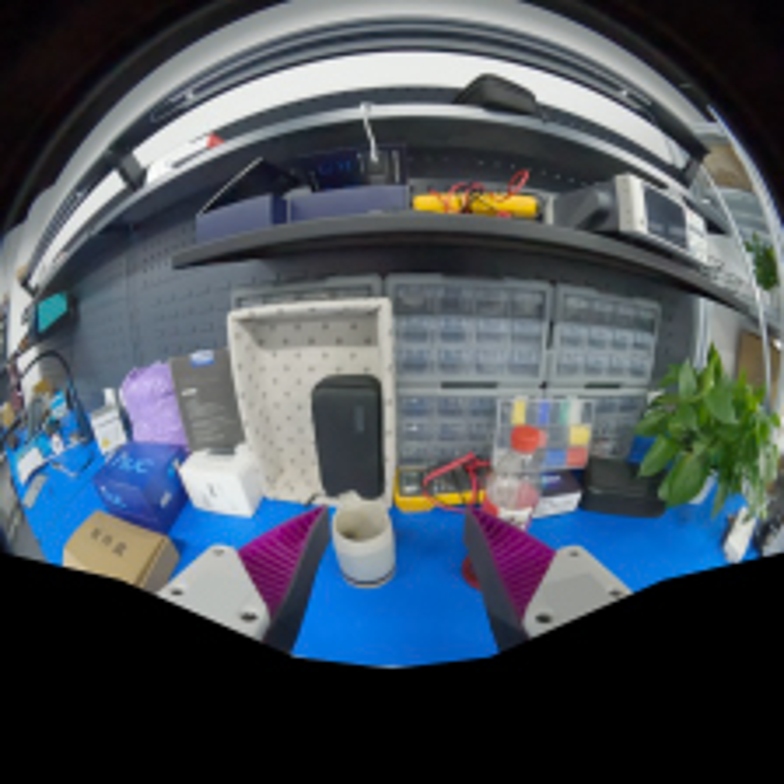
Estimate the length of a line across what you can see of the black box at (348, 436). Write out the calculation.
True span ~ 13.0 cm
Opposite edges: (317, 439), (380, 435)
Span in the image = sqrt((380 - 317)**2 + (439 - 435)**2) = 63 px
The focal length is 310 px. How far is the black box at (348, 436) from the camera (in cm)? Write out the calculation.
Depth = focal length * true span / span in the image = 310 * 13.0 / 63 = 64.0 cm
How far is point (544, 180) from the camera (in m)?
0.608
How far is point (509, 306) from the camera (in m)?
0.585
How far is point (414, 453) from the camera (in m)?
0.738
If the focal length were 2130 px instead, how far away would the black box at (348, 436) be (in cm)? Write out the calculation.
Depth = focal length * true span / span in the image = 2130 * 13.0 / 63 = 439.5 cm
